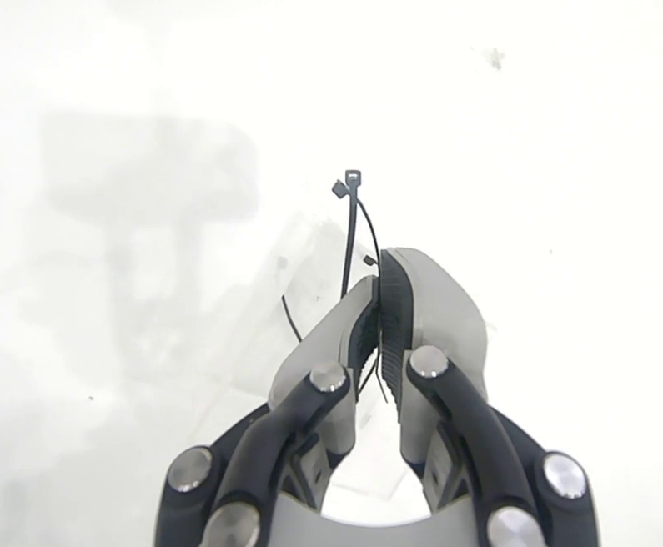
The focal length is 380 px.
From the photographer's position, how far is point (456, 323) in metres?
0.088

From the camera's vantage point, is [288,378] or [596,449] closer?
[288,378]

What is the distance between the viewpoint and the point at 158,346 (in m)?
0.171

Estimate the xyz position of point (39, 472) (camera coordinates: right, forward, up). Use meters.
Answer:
(-0.122, 0.177, -0.085)

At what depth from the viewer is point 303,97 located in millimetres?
155

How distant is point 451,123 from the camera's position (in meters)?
0.169

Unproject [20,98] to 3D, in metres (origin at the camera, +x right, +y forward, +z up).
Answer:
(-0.102, 0.140, 0.059)

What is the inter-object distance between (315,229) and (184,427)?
111 mm

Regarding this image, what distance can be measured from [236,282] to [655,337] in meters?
0.283

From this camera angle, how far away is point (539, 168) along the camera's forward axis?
0.184 m

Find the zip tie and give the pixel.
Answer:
[351, 179]

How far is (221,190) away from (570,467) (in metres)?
0.147

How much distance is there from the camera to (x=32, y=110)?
14.1 cm

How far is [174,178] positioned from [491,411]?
0.461 feet

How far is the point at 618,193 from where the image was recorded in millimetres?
199

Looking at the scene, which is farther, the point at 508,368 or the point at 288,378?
the point at 508,368

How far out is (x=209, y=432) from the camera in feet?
0.615
